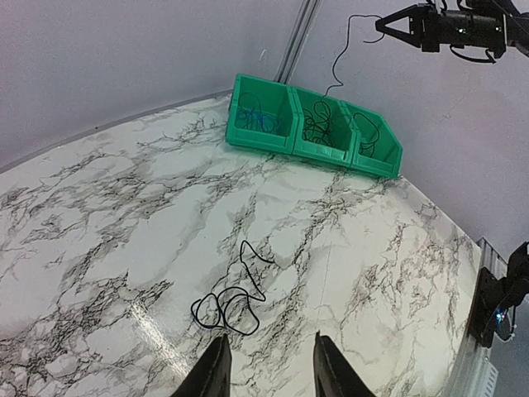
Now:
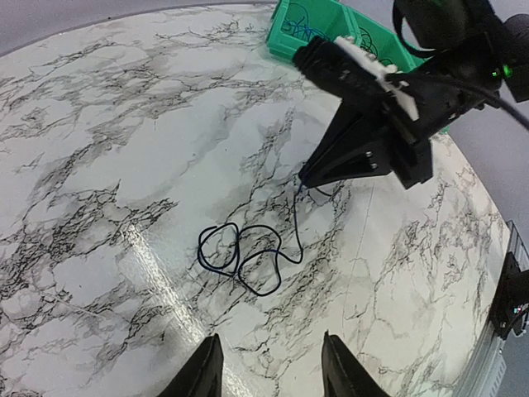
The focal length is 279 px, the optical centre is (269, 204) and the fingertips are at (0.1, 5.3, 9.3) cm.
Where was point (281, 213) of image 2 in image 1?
[253, 280]
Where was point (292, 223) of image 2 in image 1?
[263, 287]
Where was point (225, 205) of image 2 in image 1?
[209, 280]
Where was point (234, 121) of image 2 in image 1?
[208, 212]
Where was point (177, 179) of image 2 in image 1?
[170, 265]
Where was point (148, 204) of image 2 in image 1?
[151, 286]
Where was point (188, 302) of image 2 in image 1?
[190, 353]
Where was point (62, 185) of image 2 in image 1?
[84, 276]
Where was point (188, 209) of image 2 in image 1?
[181, 286]
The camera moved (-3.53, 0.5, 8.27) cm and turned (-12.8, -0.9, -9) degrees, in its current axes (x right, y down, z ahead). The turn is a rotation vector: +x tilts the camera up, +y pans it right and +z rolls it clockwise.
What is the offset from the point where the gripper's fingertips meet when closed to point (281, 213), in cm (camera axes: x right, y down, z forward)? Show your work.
Match in image 1: (253, 280)
Lens distortion: small
Corrected for the turn = (253, 280) rotated by (12.8, 0.9, 9) degrees = (251, 213)
Parallax in x = 251 - 281 = -30 px
Pixels from centre = 251 - 269 = -18 px
Depth = (focal length * move right - pixels from centre * move ahead) / parallax = (279 * (-3.53) - (-18) * 8.27) / (-30) = (-984.87 - (-148.86)) / (-30) = -836.01 / (-30) = 27.9 cm
Right of the camera = (x - centre x) * depth / focal length = (281 - 269) * 27.9 / 279 = 1.2 cm
Down from the camera = (y - centre y) * depth / focal length = (213 - 204) * 27.9 / 279 = 0.9 cm
Offset = (right, down, depth) - fingertips = (1.2, 0.9, 27.9) - (0.1, 5.3, 9.3) = (1.1, -4.4, 18.6) cm
Between the fingers? no
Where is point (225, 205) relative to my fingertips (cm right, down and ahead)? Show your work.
Match in image 1: (209, 280)
Lens distortion: too large to triangulate
Depth by eye: about 25.5 cm
Right of the camera = (x - centre x) * depth / focal length = (225 - 269) * 25.5 / 279 = -4.0 cm
Down from the camera = (y - centre y) * depth / focal length = (205 - 204) * 25.5 / 279 = 0.1 cm
Offset = (right, down, depth) - fingertips = (-4.0, 0.1, 25.5) - (0.1, 5.3, 9.3) = (-4.1, -5.2, 16.2) cm
Between the fingers? no
